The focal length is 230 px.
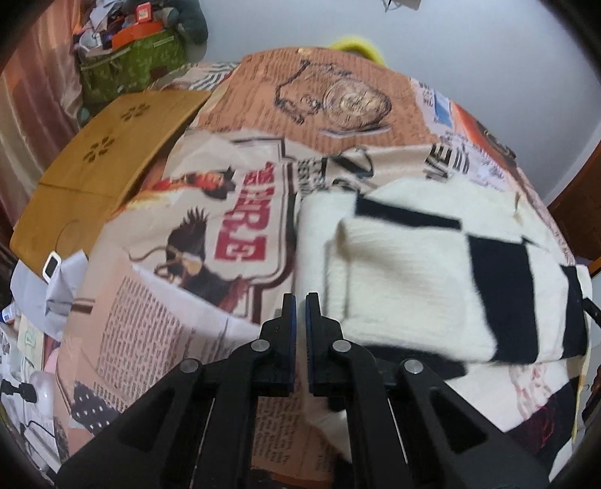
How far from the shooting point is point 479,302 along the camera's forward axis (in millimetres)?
128

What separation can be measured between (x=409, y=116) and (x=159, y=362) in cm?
49.9

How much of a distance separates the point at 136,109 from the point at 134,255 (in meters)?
0.478

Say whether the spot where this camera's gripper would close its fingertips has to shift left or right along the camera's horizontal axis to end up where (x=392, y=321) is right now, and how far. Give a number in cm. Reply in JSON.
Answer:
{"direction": "right", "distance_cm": 4.9}

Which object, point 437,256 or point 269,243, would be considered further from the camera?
point 269,243

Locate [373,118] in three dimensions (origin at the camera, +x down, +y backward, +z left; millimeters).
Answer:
(-220, -351, -128)

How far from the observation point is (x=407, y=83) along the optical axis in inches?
17.10

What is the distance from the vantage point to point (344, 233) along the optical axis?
5.08 inches

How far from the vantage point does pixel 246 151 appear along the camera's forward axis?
0.939ft

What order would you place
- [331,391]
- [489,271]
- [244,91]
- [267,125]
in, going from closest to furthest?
[331,391], [489,271], [267,125], [244,91]

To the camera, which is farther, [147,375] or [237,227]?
[237,227]

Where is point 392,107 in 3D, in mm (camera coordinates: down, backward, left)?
(-251, -351, -169)

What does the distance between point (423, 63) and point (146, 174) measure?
4.575ft

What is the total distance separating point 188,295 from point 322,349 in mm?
102

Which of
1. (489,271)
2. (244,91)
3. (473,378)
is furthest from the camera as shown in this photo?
(244,91)

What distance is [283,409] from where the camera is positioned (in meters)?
0.115

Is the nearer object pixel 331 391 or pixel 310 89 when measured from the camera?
pixel 331 391

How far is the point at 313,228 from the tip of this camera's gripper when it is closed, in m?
0.053

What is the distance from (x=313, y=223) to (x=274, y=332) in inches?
3.46

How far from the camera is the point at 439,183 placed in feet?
0.728

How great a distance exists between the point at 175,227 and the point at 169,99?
1.495ft

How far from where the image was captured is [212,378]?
6.4 centimetres

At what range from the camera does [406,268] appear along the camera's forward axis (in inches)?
4.91

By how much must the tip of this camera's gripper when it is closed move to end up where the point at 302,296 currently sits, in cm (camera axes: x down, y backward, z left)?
(-0.3, -0.2, -0.1)

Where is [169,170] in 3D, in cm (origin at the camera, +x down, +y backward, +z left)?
(-8.7, -23.5, 15.9)

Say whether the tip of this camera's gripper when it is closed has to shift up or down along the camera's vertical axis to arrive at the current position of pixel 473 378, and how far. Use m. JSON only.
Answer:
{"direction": "down", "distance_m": 0.061}

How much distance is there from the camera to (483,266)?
143mm
